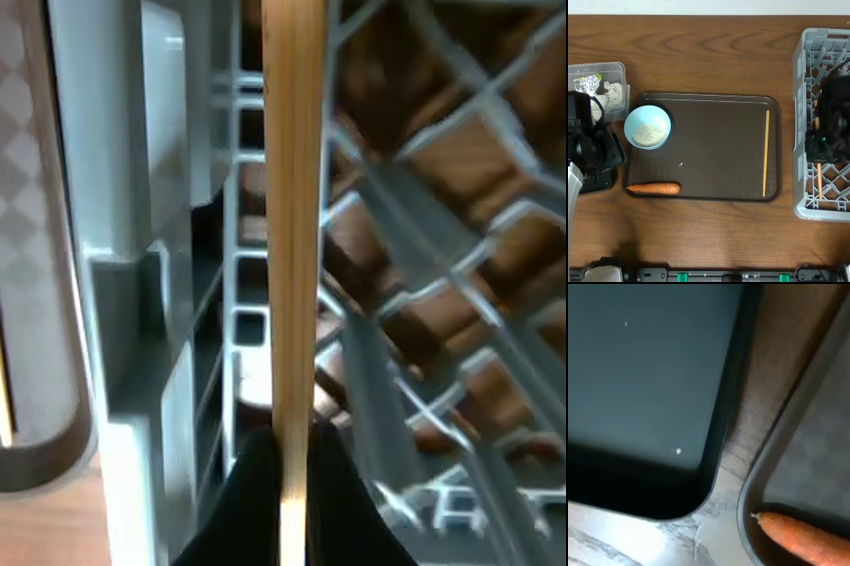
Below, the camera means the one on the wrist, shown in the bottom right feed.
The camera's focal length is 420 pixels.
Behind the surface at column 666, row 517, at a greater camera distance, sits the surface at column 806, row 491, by 0.032 metres.
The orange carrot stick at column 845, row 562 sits 0.222 metres from the camera.
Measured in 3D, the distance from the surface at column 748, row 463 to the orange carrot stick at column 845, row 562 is 0.078 metres.
